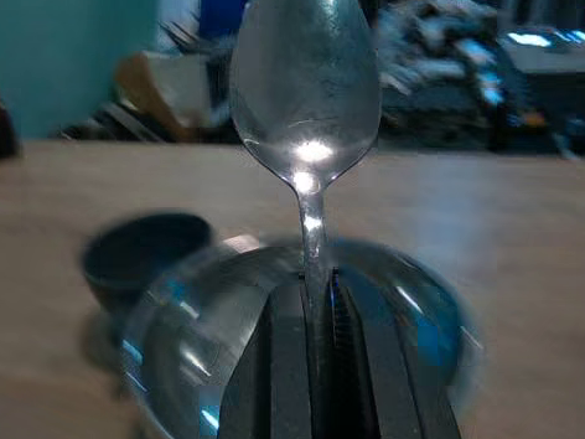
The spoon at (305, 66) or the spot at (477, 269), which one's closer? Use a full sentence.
Between the spot at (477, 269) and the spoon at (305, 66), the lens is nearest to the spoon at (305, 66).
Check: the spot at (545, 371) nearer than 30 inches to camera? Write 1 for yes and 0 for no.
1
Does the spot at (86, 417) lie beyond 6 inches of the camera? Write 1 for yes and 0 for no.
1
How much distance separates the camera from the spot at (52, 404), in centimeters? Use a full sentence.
From the lens, the spot at (52, 404) is about 30 centimeters away.
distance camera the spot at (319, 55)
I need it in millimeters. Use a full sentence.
The spot at (319, 55) has a depth from the camera of 132 millimeters.
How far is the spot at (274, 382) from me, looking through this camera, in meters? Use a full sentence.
The camera is separated from the spot at (274, 382) by 0.07 meters.
